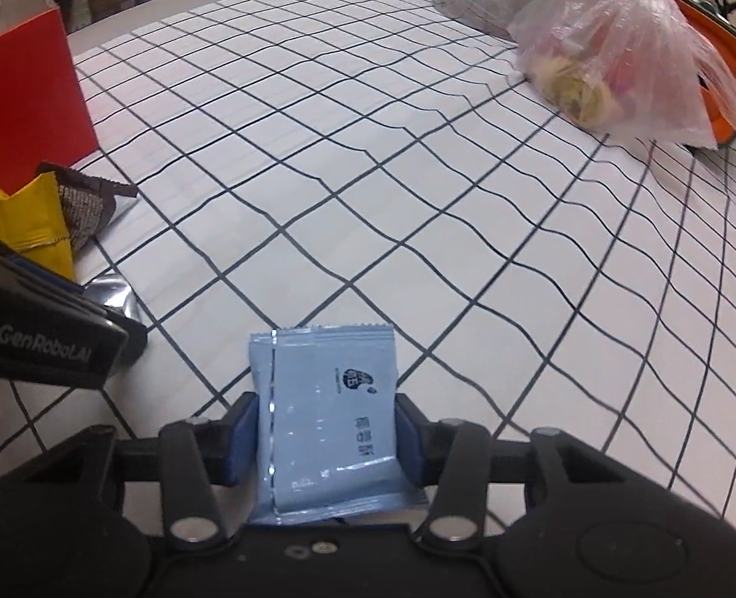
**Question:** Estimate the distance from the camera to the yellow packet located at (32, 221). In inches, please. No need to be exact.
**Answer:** 6 inches

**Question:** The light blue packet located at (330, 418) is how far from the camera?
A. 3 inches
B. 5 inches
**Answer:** B. 5 inches

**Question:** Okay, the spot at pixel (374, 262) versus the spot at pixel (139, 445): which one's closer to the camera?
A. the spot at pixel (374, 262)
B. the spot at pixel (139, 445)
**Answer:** B. the spot at pixel (139, 445)

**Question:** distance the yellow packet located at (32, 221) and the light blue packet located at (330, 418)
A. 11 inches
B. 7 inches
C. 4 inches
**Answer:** B. 7 inches

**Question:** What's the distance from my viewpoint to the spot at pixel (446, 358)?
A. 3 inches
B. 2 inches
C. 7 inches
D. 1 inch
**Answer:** C. 7 inches

